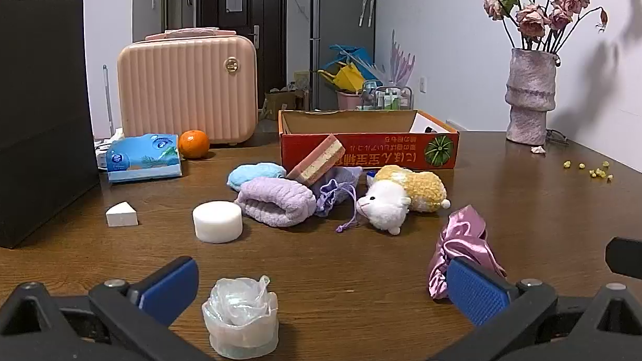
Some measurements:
Counting sideways only, which of the striped sponge block near (x=317, y=164) or the white wedge sits farther from the left side of the frame? the striped sponge block
If this photo is mirrored horizontally, which side of the purple drawstring pouch will the white wedge be on, right or left? right
If this photo were rotated 180 degrees, would the white round block near (x=217, y=223) end up to the left or right of the purple drawstring pouch? right
Which side border of the image, left or right, has less space between it and the black paper bag near (x=23, y=122)? left
In a horizontally flipped copy of this photo, which side would the striped sponge block near (x=317, y=164) be on compared with the tissue pack, left or right? left
